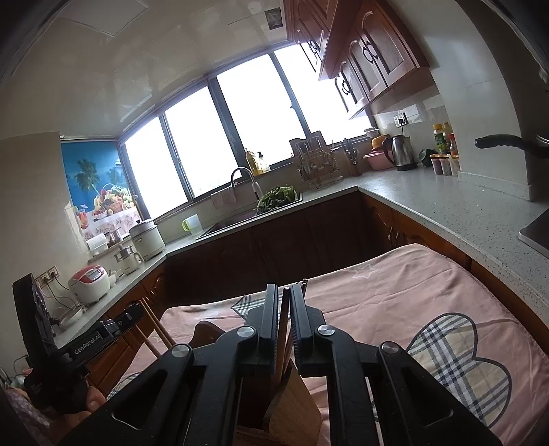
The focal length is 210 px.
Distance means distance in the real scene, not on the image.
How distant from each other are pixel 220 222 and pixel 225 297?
65.3cm

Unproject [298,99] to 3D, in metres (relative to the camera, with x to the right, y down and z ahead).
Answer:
(0.180, -1.287, 1.696)

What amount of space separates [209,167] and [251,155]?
53.3cm

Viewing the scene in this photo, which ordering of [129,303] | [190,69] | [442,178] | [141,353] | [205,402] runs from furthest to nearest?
[190,69], [129,303], [442,178], [141,353], [205,402]

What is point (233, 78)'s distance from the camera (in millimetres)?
1663

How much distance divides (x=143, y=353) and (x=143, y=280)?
90.9 cm

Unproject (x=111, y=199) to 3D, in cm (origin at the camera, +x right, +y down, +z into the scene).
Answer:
(-175.9, -37.8, 168.7)

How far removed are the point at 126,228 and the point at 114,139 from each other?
115.0cm

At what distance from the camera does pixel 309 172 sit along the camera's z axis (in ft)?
4.997

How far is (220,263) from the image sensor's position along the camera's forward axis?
4.671ft

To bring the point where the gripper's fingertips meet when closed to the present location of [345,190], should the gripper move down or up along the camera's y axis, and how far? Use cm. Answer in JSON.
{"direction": "up", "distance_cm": 29.9}

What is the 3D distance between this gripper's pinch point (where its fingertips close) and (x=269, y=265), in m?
1.279

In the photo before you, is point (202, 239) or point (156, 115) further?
point (156, 115)

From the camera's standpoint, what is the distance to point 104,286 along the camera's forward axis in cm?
96.9

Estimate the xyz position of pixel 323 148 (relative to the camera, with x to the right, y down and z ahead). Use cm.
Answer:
(33.8, -66.3, 149.2)

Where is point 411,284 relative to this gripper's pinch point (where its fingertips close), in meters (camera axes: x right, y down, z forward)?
(0.259, 0.060, 0.219)

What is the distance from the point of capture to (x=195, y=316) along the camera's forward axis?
21.45 inches

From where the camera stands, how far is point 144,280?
117.3 centimetres

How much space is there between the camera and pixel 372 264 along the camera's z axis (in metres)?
0.472

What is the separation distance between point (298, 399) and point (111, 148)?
2801 mm

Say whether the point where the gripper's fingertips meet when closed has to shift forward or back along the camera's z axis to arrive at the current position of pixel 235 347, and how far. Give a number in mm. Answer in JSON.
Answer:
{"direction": "back", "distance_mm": 63}

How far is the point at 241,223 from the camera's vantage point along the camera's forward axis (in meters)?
1.371

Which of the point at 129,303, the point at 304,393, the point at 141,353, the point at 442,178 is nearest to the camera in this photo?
the point at 304,393

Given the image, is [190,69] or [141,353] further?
[190,69]

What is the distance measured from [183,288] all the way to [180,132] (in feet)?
5.201

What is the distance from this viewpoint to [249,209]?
1800mm

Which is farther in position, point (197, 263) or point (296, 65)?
point (296, 65)
